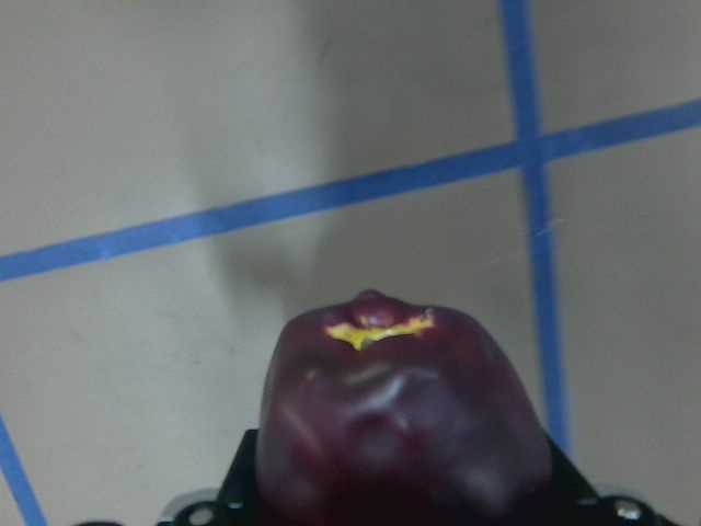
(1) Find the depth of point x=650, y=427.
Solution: 0.232 m
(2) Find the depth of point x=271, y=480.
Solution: 0.162 m
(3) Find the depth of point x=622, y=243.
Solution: 0.209 m
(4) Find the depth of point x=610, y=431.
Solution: 0.232 m
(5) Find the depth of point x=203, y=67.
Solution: 0.187 m
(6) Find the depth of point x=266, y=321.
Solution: 0.213 m
